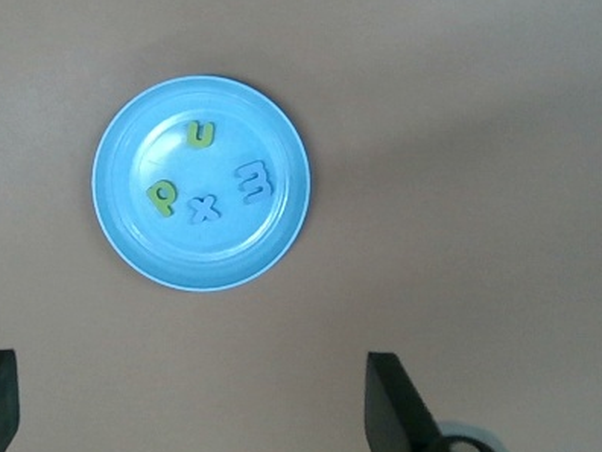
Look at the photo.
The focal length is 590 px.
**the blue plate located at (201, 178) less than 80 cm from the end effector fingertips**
yes

